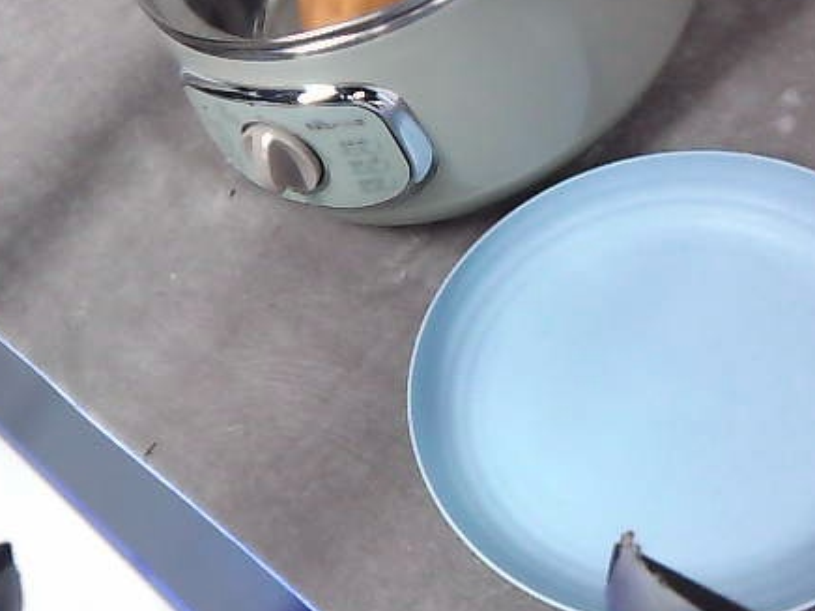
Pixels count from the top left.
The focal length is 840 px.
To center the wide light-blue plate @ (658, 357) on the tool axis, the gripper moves 14 centimeters to the right and 4 centimeters down.
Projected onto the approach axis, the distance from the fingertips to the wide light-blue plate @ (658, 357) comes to 22 centimeters.
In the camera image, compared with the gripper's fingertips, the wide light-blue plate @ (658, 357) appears higher.
